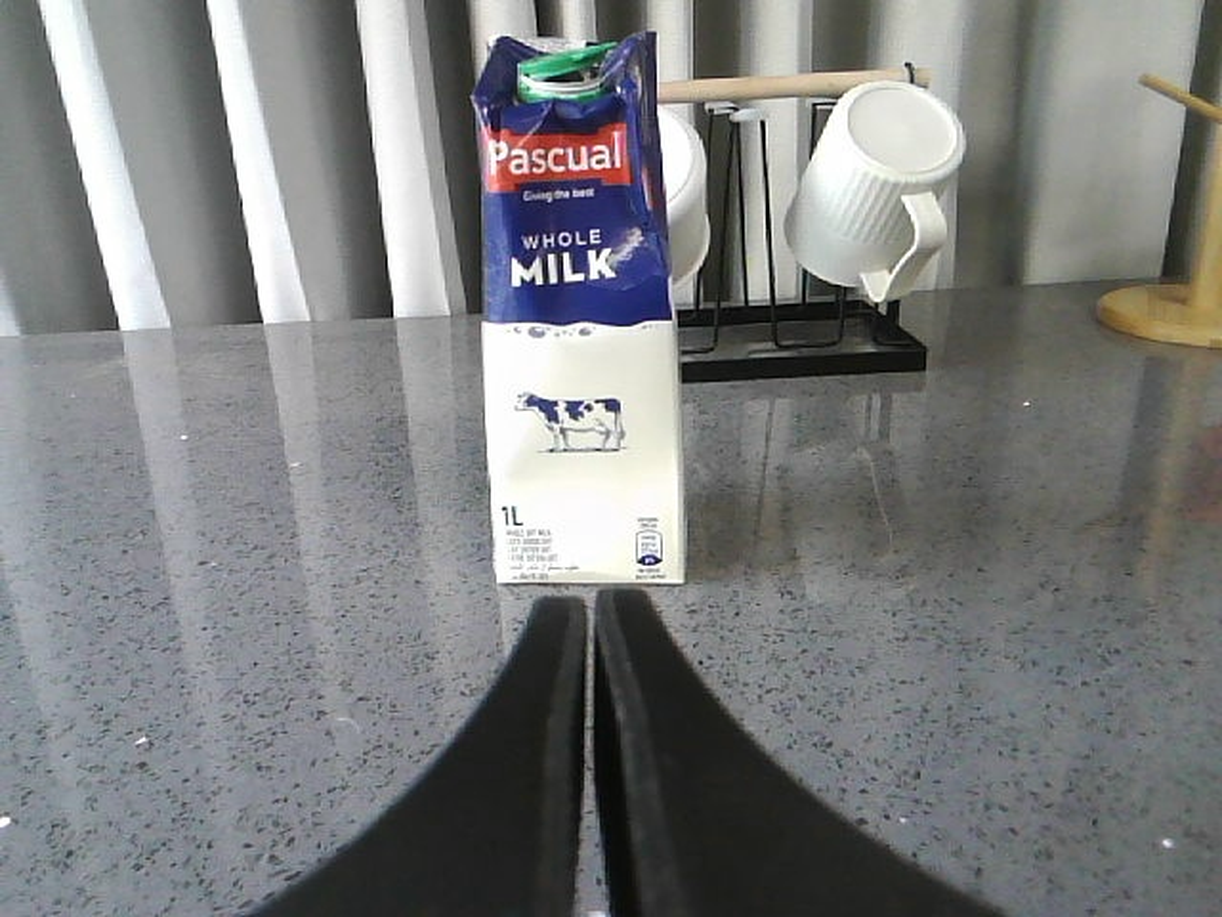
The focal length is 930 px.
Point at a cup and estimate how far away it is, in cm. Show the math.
Position in the image: (863, 220)
Edge pixels: (812, 158), (944, 214)
Apparent size = √((944 − 812)² + (214 − 158)²) = 143 px
Real size ≈ 8.1 cm
Distance = focal length × real size ÷ apparent size = 930 × 8.1 ÷ 143 = 52.7 cm
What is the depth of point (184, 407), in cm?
58.3
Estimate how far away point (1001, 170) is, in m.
0.76
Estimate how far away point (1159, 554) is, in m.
0.36
